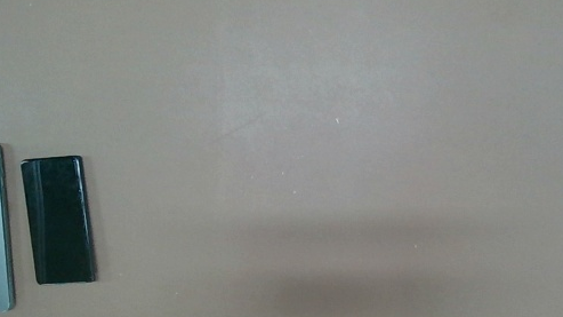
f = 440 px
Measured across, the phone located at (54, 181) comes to 0.076 m.
